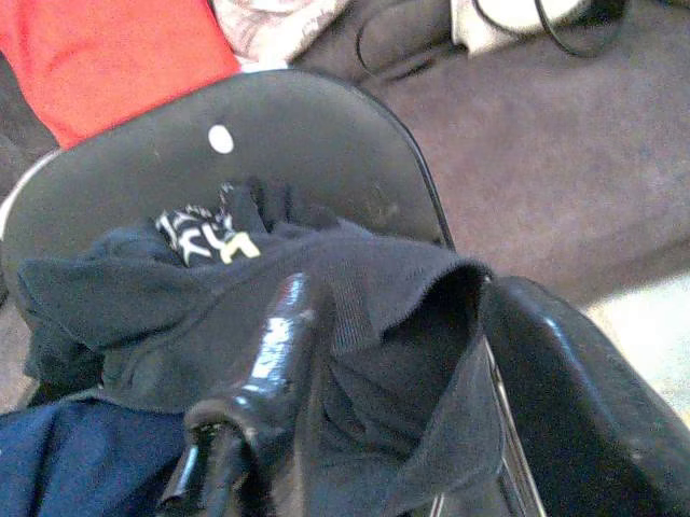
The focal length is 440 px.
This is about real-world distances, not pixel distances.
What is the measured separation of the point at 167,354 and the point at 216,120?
204 millimetres

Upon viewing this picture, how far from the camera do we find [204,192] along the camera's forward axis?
38.5 cm

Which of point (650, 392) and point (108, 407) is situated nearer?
point (650, 392)

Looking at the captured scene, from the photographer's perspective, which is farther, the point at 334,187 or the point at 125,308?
the point at 334,187

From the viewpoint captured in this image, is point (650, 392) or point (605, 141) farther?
point (605, 141)

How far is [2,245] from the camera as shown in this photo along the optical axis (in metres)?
0.415

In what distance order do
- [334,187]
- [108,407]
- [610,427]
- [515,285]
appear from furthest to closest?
[334,187]
[108,407]
[515,285]
[610,427]

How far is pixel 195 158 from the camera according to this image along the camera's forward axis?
380mm

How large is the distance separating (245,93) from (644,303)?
86.7cm

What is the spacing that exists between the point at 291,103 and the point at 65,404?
0.846ft

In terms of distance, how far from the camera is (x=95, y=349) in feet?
0.966

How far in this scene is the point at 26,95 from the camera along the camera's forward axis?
2.402 ft

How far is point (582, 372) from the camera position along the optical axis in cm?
6.5

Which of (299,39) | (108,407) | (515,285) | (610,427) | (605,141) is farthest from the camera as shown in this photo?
(299,39)

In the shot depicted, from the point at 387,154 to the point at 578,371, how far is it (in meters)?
0.299

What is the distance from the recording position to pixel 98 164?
0.394 metres

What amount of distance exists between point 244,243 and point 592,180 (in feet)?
1.618

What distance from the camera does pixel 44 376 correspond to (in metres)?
0.319

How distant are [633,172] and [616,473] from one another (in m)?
0.625

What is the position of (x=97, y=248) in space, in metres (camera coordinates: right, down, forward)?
(-0.179, -0.004, 0.312)

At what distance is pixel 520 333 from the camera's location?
8.5cm

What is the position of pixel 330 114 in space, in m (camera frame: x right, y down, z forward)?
(-0.013, -0.111, 0.347)

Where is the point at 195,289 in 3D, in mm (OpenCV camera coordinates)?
(-92, 22, 266)
